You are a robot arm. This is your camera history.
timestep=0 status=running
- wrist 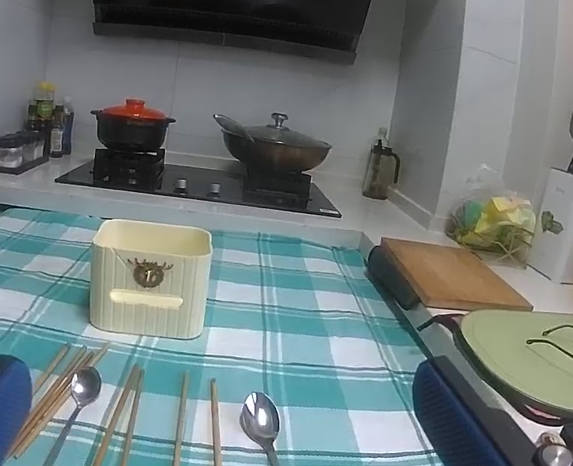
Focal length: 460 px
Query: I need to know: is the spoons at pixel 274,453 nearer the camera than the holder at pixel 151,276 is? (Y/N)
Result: Y.
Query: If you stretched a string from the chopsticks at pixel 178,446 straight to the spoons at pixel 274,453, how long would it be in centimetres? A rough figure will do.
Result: 10
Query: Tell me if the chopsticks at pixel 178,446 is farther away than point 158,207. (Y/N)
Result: N.
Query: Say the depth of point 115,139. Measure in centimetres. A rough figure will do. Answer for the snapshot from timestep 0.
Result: 122
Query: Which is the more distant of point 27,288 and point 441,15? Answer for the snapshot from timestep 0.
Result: point 441,15
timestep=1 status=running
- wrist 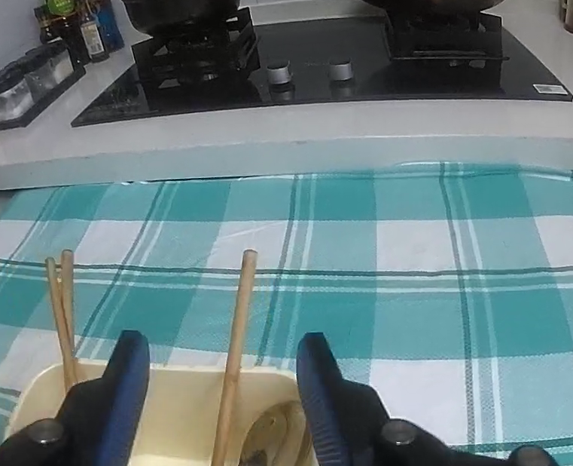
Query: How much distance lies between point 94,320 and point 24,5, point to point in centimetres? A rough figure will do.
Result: 80
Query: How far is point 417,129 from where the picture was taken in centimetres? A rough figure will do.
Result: 51
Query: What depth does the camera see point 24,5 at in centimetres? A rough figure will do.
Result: 81
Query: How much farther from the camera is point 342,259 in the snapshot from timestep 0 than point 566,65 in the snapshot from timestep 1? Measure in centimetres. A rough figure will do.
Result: 43
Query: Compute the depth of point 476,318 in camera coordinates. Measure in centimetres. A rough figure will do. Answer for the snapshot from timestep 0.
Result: 65
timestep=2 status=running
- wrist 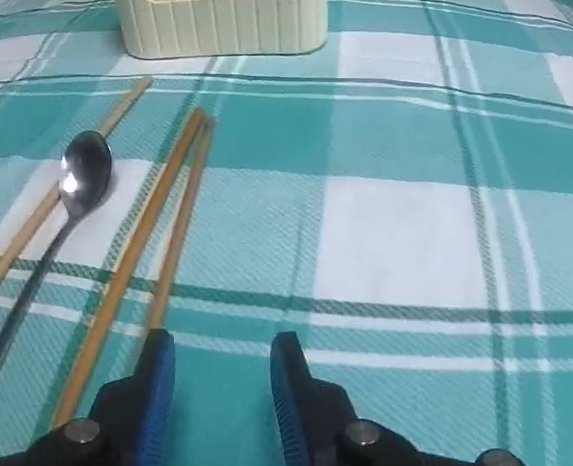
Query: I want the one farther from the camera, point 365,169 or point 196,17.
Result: point 196,17
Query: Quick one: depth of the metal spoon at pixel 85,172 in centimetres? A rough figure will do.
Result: 22
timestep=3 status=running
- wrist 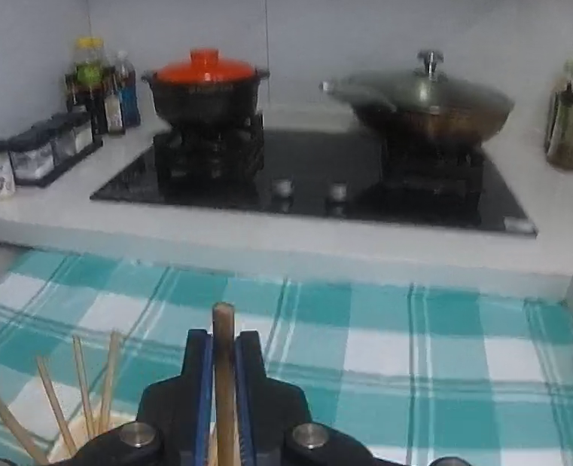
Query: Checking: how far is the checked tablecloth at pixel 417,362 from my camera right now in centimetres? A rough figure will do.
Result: 51
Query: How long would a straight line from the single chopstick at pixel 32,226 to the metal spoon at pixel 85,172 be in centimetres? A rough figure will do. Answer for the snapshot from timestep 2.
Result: 4
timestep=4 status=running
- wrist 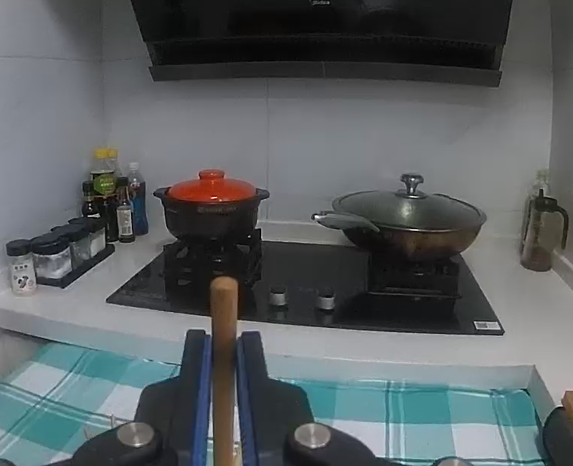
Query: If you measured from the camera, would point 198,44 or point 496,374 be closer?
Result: point 496,374
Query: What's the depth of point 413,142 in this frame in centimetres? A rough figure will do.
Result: 116
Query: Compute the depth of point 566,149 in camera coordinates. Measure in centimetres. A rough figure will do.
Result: 100
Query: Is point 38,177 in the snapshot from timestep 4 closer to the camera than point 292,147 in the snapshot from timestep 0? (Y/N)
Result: Y.
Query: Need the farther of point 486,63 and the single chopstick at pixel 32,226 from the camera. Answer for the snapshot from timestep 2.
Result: point 486,63
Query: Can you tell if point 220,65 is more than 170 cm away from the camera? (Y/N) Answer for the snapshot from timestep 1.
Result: N.
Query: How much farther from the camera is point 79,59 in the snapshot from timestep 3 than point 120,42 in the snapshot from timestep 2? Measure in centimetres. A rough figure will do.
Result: 66
